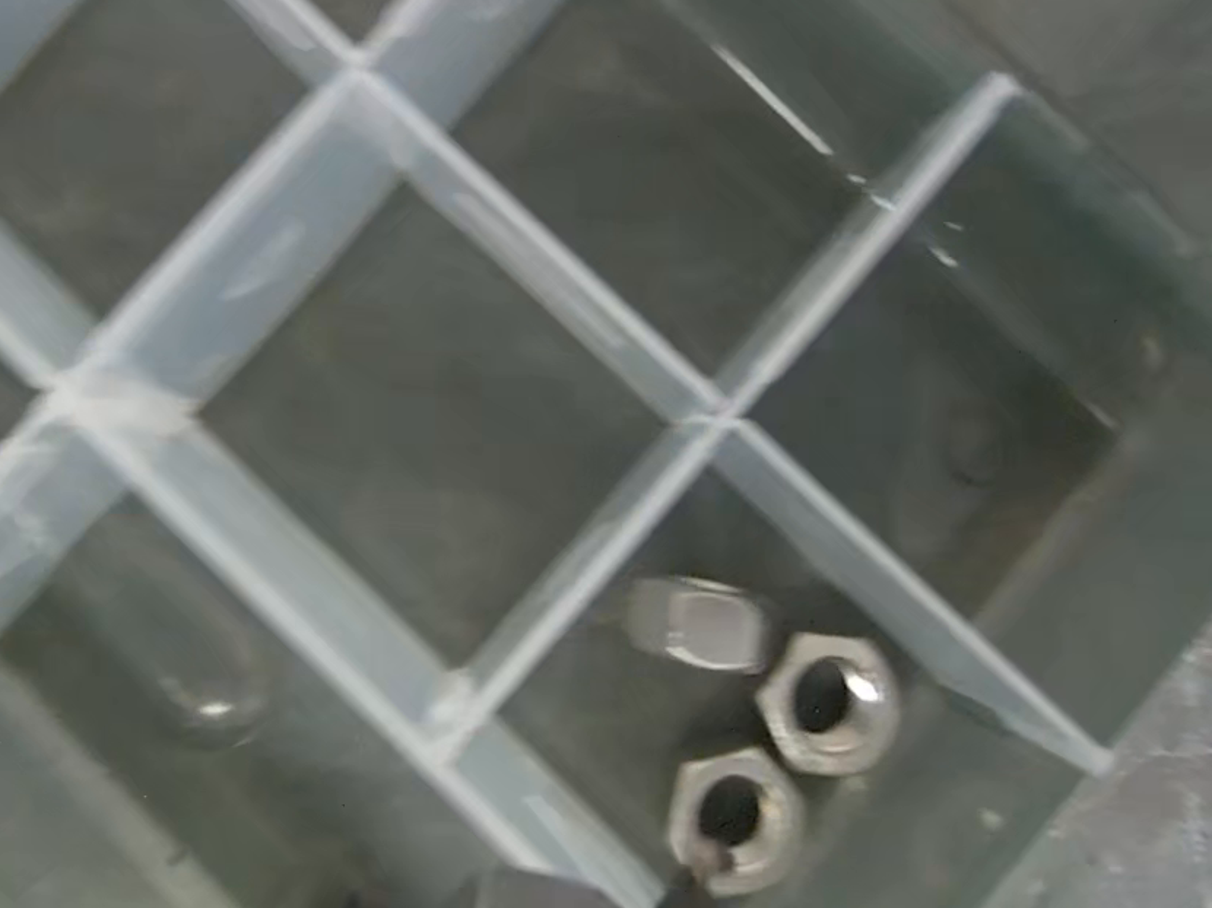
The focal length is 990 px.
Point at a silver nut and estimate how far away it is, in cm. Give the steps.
Location: (827, 702)
Edges: (758, 705), (900, 705)
Size in pixels = 900 - 758 = 142 px
True size ≈ 2.7 cm
Depth = focal length · true size / size in pixels = 990 · 2.7 / 142 = 18.8 cm
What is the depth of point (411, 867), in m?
0.20
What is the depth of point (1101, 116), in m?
0.21
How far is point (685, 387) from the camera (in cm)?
15.0
